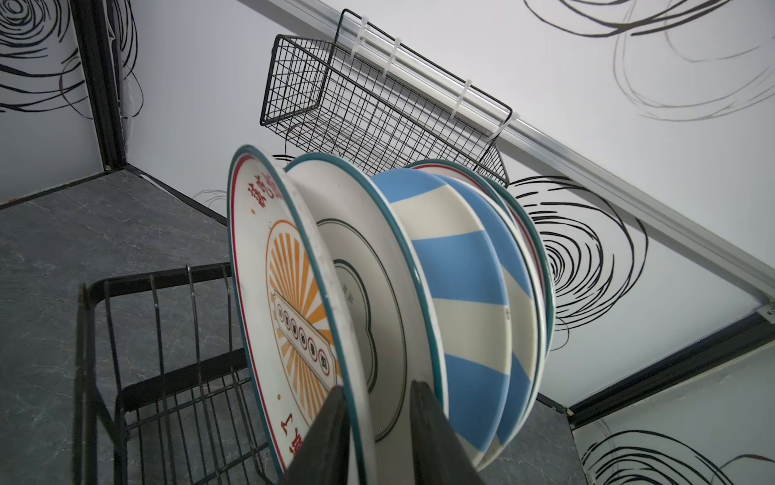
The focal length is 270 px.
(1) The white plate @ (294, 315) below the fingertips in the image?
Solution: No.
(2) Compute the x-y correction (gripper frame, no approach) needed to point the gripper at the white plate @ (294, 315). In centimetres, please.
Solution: You'd move 5.5 centimetres left and 2.7 centimetres down.
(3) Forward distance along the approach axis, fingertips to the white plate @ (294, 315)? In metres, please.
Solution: The white plate @ (294, 315): 0.071 metres.
